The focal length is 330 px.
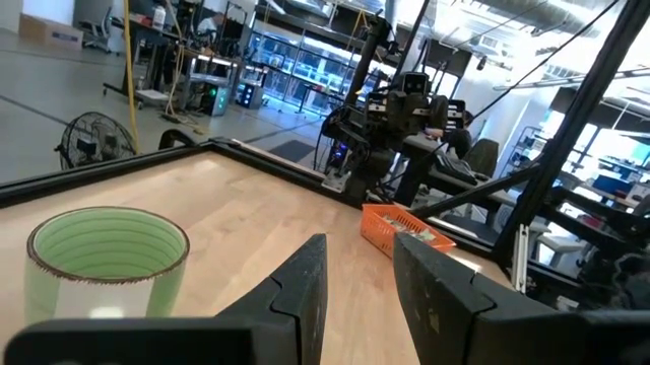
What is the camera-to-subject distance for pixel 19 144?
90.07 inches

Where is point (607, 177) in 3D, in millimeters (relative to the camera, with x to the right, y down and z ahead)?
(3245, -93, 3761)

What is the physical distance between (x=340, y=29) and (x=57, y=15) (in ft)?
14.137

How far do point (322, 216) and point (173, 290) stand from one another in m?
0.451

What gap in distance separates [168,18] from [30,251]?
181.03 inches

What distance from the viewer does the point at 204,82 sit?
4.213m

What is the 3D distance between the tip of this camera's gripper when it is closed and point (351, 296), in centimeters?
34.5

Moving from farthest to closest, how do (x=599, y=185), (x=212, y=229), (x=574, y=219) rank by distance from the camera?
(x=599, y=185), (x=574, y=219), (x=212, y=229)

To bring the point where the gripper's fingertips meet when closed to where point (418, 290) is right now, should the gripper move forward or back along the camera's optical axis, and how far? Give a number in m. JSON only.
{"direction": "back", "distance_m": 0.026}

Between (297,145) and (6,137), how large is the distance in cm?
267.5

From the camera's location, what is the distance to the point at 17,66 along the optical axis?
3.846 meters

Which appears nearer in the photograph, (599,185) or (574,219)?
(574,219)

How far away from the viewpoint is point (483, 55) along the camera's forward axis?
4479 millimetres

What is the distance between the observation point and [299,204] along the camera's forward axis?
2.208ft

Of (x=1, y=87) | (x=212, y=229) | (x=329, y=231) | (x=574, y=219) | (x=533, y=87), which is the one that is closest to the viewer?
(x=212, y=229)

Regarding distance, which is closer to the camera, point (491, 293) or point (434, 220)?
point (491, 293)

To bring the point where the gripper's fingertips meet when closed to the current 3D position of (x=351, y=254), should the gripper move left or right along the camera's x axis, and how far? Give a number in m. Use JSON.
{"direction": "right", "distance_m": 0.030}

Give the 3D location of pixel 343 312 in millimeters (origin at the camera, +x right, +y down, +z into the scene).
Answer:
(19, 152, 393)

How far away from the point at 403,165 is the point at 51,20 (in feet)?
19.911

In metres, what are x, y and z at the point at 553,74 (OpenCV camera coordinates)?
(2.977, -1.474, 4.293)

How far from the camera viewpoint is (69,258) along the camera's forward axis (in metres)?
0.216

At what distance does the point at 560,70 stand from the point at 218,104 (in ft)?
14.774

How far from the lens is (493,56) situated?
14.644ft

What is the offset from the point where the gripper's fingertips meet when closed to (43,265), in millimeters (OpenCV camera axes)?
(-162, 23, 64)

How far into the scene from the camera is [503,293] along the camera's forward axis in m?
0.065

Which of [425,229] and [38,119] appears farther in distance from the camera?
[38,119]

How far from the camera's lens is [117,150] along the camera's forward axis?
1.635 metres
